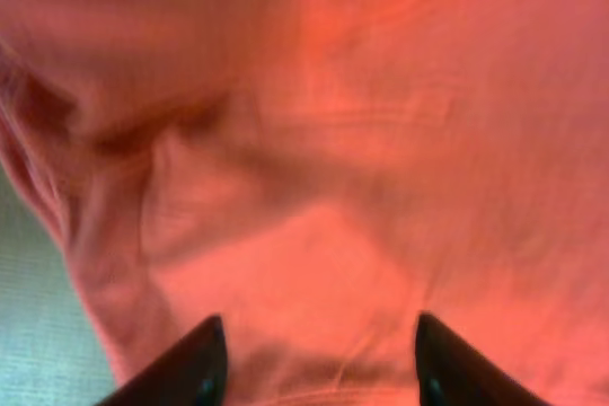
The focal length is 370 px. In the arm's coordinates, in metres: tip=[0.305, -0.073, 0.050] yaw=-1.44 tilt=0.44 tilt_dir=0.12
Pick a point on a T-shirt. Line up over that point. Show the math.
T-shirt: pixel (311, 168)
Going straight down, the gripper lands at: (319, 282)
Gap right in the image ≈ -0.004 m
Gap up in the image ≈ 0.048 m
Image right, in the arm's axes = (cos(yaw), sin(yaw)) = (cos(-1.44), sin(-1.44)) = (0.130, -0.991)
Image up, in the arm's axes = (-sin(yaw), cos(yaw)) = (0.991, 0.130)
Move = gap right · image right + gap up · image up = -0.004 · (0.130, -0.991) + 0.048 · (0.991, 0.130) = (0.047, 0.010) m
Goal = tip + move = (0.305, -0.073) + (0.047, 0.010) = (0.352, -0.063) m
Distance to move = √(0.047² + 0.010²) = 0.048 m
Lined up before the move (within 0.02 m)? 0.048 ≥ 0.02, so no
